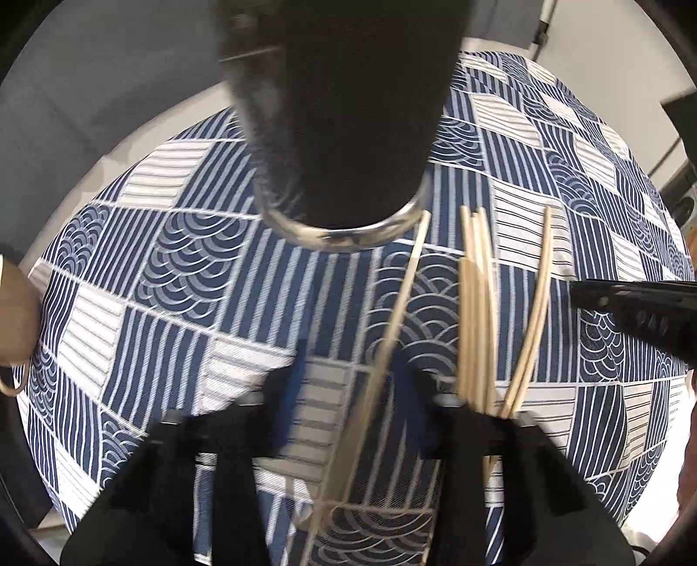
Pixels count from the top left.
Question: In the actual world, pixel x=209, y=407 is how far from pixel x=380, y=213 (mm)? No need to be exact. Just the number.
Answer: 136

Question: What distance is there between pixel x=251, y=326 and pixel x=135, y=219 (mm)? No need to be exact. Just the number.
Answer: 139

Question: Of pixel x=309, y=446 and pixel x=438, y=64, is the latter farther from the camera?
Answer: No

